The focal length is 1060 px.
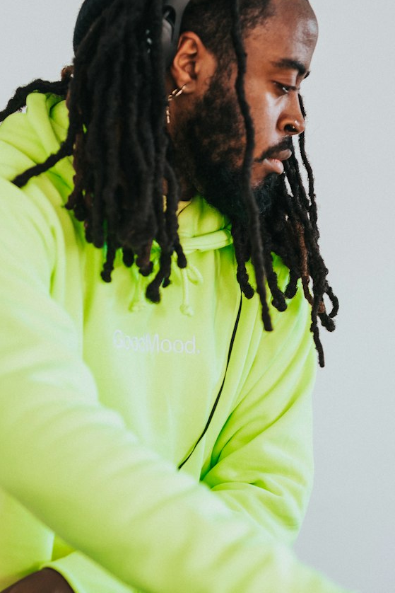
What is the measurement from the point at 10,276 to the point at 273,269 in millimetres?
531

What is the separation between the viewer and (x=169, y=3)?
4.13 ft

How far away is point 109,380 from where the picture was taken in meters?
1.22

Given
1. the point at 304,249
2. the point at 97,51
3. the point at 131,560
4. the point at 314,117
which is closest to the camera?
the point at 131,560

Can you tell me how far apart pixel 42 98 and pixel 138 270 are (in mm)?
247

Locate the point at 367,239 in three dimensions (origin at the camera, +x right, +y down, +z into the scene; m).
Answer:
(0.35, -0.12, 2.20)

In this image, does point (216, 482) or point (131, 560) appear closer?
point (131, 560)

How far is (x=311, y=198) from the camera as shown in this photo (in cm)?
152

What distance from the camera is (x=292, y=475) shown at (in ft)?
4.56

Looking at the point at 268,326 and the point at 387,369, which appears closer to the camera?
the point at 268,326

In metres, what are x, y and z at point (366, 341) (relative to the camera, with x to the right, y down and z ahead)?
(0.34, 0.09, 2.18)

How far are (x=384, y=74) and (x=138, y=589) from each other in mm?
1674

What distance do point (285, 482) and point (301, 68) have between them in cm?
52

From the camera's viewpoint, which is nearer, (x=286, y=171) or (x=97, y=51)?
(x=97, y=51)

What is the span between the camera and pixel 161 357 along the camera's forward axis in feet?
4.22

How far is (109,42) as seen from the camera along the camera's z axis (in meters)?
1.23

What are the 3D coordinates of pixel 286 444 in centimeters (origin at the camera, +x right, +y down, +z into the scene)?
(12, 20, 141)

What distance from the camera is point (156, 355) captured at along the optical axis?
1283 millimetres

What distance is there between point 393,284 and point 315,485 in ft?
1.47

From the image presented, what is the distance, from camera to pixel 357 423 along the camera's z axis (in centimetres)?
215

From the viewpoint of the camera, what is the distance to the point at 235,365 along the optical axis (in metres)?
1.38

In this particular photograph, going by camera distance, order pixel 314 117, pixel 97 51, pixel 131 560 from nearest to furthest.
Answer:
1. pixel 131 560
2. pixel 97 51
3. pixel 314 117

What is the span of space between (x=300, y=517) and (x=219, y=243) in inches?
14.6
